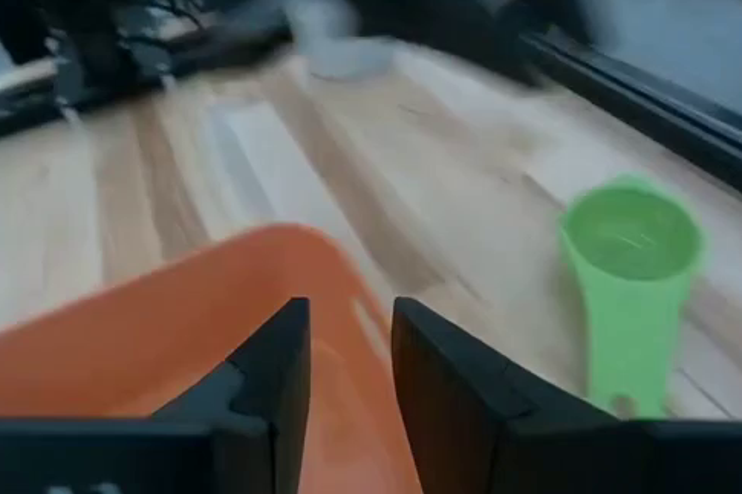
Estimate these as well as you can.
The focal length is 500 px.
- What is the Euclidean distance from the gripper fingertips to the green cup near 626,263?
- 23.4 centimeters
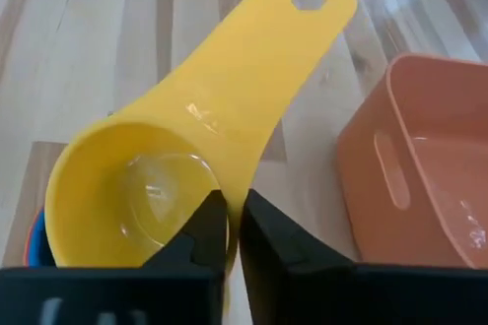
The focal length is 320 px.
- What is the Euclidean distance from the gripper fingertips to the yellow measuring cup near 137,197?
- 3.6 centimeters
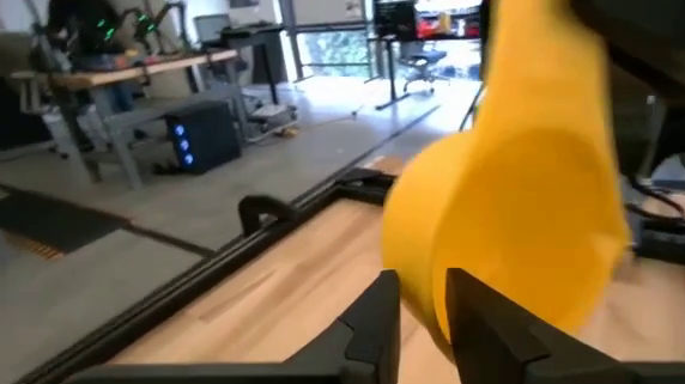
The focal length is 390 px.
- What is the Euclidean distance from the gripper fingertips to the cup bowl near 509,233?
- 4.5 centimeters
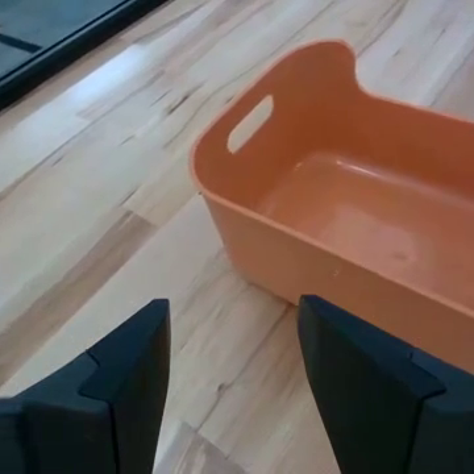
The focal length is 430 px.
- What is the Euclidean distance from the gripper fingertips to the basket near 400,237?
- 19.1 centimeters
